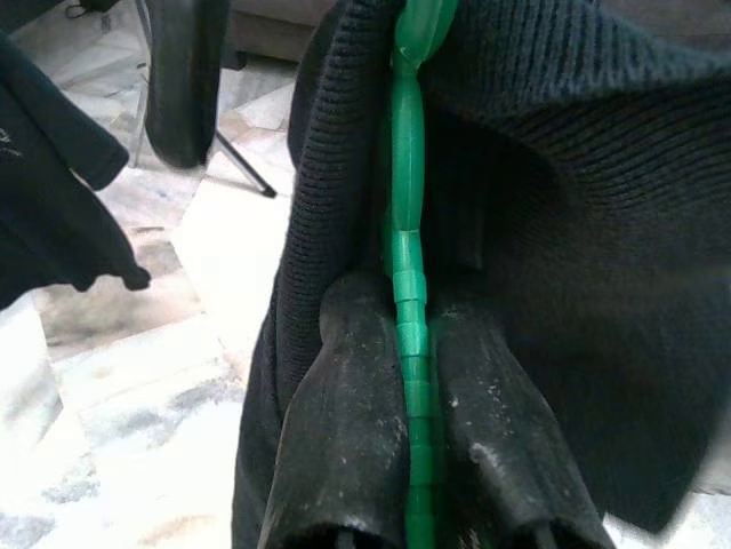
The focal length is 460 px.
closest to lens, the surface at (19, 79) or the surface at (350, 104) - The surface at (350, 104).
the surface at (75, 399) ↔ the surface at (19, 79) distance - 58.0 centimeters.
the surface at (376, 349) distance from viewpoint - 6.6 centimeters.
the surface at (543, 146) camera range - 6.5 centimeters.
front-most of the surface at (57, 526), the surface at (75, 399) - The surface at (57, 526).
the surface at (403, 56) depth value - 7.0 centimeters.
